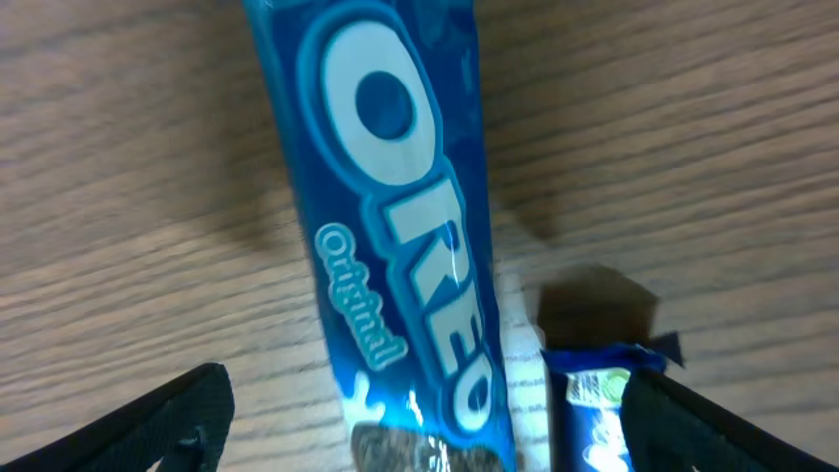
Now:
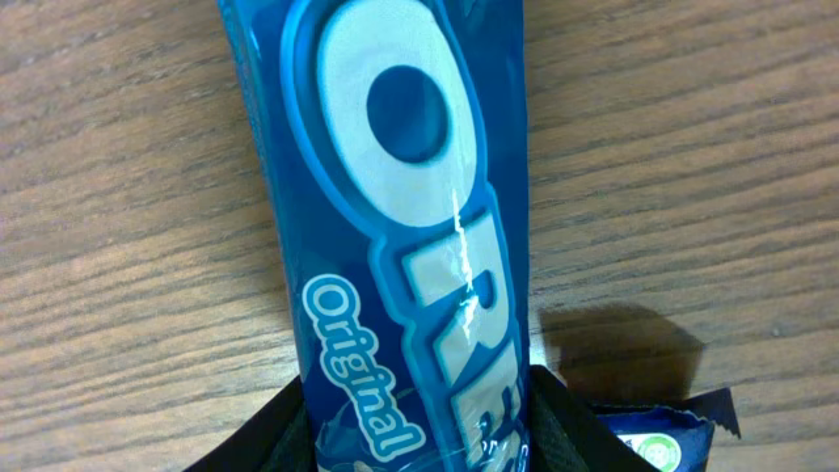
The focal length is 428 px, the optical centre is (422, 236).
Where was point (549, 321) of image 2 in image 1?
[528, 281]
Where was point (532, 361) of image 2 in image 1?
[515, 315]
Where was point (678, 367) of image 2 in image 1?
[638, 319]
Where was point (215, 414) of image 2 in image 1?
[250, 370]
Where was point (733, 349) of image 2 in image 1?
[683, 302]
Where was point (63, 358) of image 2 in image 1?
[125, 322]
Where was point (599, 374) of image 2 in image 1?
[572, 326]
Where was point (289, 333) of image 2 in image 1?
[310, 295]
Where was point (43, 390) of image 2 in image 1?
[108, 350]
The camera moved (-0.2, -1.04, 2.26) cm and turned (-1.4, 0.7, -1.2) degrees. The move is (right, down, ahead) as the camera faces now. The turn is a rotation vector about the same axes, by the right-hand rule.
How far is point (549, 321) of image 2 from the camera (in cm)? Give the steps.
Same point in image 1: (528, 281)
Lens distortion: small
With the camera's turn undone = (528, 281) rotated by (1.4, -0.7, 1.2) degrees = (521, 272)
Disparity in y = 272 - 321 = -49 px
Pixels from centre = 272 - 236 = 36 px
Depth = (focal length * move down - pixels from centre * move ahead) / disparity = (428 * (-1.04) - 36 * 2.26) / (-49) = (-445.12 - 81.36) / (-49) = -526.48 / (-49) = 10.7 cm
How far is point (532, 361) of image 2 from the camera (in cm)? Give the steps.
Same point in image 1: (515, 315)
Lens distortion: small
With the camera's turn undone = (515, 315) rotated by (1.4, -0.7, 1.2) degrees = (508, 306)
Disparity in y = 306 - 361 = -55 px
Pixels from centre = 306 - 236 = 70 px
Depth = (focal length * move down - pixels from centre * move ahead) / disparity = (428 * (-1.04) - 70 * 2.26) / (-55) = (-445.12 - 158.2) / (-55) = -603.32 / (-55) = 11.0 cm
